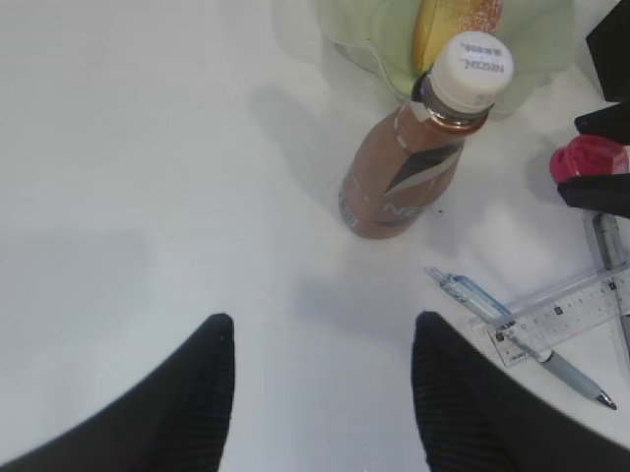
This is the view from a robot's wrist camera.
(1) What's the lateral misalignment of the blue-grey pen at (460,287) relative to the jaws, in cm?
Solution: 9.6 centimeters to the right
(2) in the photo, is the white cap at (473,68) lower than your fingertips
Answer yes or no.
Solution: no
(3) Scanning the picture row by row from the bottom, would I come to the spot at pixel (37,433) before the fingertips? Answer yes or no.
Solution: yes
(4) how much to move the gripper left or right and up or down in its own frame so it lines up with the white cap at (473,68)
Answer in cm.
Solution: 6.2 centimeters to the right / 5.9 centimeters up
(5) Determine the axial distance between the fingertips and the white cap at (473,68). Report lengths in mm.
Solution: 110 millimeters
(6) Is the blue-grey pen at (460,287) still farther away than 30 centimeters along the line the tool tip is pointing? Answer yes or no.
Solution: no
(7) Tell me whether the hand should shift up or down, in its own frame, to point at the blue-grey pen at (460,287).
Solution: down
